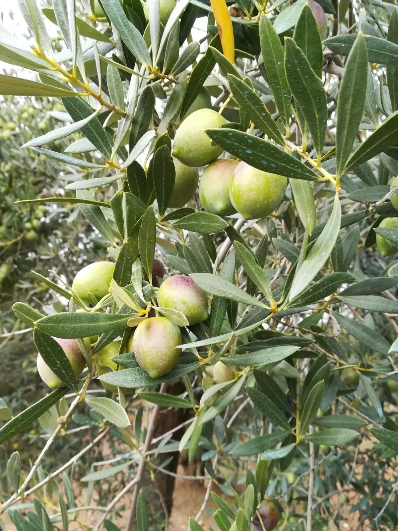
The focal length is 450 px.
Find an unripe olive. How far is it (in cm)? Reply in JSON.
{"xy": [156, 345], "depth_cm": 20.4}
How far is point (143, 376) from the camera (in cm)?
21.6
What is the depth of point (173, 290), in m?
0.224
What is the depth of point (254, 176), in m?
0.203
